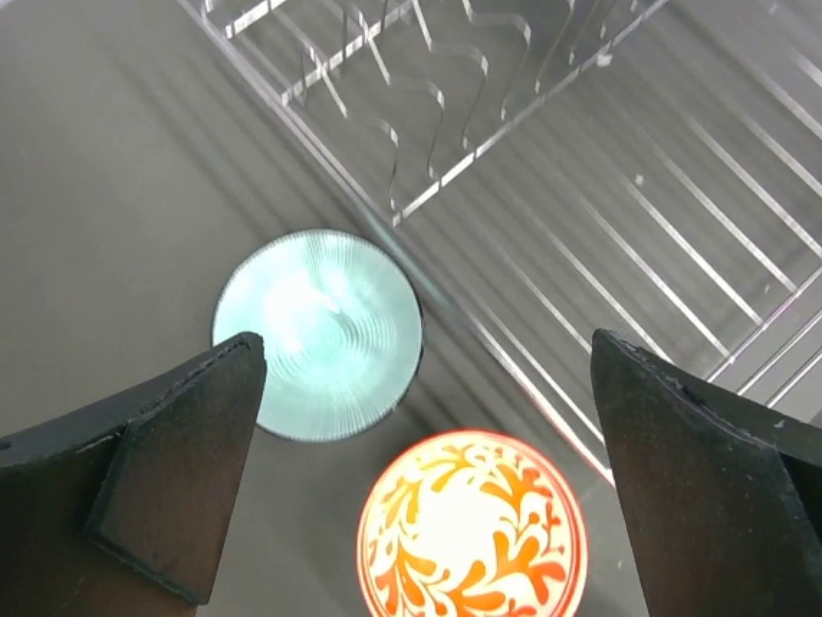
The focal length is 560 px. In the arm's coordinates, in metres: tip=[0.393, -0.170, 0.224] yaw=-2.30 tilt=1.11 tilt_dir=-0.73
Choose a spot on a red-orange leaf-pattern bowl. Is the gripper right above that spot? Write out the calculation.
Red-orange leaf-pattern bowl: pixel (473, 531)
Where the gripper would land: (432, 383)
Error right in the picture ≈ 0.023 m
Error up in the picture ≈ -0.084 m
Picture right, in the arm's axes = (cos(yaw), sin(yaw)) = (cos(-2.30), sin(-2.30)) = (-0.666, -0.746)
Picture up, in the arm's axes = (-sin(yaw), cos(yaw)) = (0.746, -0.666)
Move = error right * picture right + error up * picture up = 0.023 * (-0.666, -0.746) + (-0.084) * (0.746, -0.666) = (-0.078, 0.039) m
Target = tip + move = (0.393, -0.170) + (-0.078, 0.039) = (0.315, -0.131) m
Distance to move = sqrt((-0.078)^2 + 0.039^2) = 0.087 m
Lined up (within 0.02 m)? 0.087 >= 0.02, so no
